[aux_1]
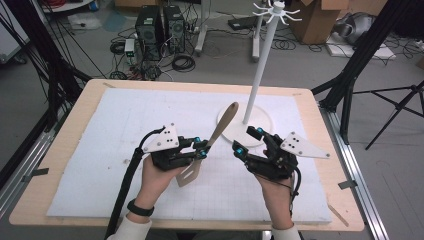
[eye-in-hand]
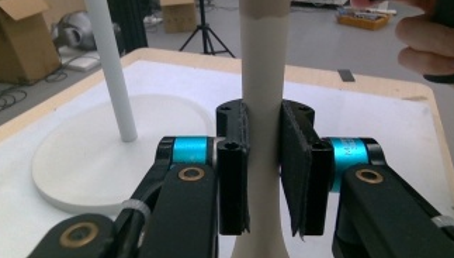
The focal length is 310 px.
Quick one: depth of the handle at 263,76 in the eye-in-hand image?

3.3 in.

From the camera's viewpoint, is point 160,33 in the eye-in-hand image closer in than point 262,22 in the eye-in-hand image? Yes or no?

No

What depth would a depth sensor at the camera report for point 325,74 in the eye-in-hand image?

Looks like 21.3 in.

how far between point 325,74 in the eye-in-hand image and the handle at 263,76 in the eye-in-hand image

Roughly 19.4 in.

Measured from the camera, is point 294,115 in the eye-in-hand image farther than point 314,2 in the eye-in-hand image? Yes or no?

No

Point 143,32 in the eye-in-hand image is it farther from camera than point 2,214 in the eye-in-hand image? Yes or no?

Yes

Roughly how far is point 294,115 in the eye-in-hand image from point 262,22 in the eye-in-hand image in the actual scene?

Best guess: 1.1 in.

